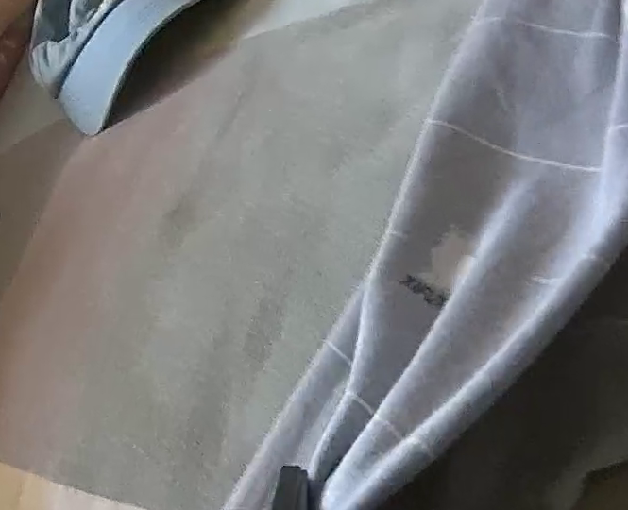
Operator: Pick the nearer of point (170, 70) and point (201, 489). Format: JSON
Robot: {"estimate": "point (201, 489)"}
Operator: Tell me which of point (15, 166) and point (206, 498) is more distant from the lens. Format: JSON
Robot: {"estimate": "point (15, 166)"}
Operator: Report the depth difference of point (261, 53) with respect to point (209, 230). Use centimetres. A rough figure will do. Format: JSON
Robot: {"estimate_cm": 6}
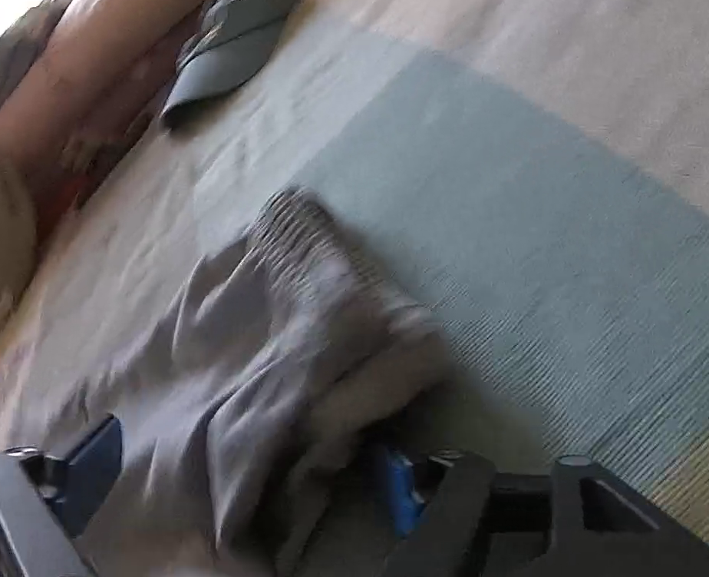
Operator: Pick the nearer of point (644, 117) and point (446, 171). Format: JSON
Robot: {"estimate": "point (644, 117)"}
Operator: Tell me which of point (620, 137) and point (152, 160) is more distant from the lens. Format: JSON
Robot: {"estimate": "point (152, 160)"}
